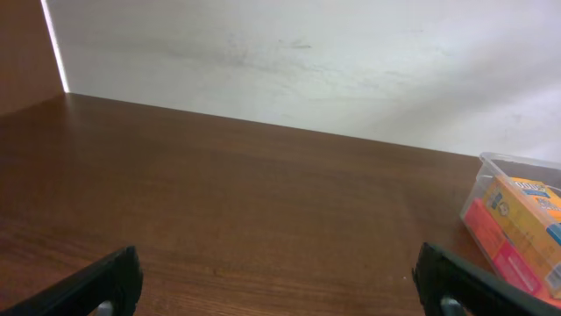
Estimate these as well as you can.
[request] Left or right of the gripper: the container @ <511, 211>?
[reply] right
[request] how far is the container @ <511, 211> in front of gripper along the direction its pointing
I need it in cm. Just the number.
[reply] 19
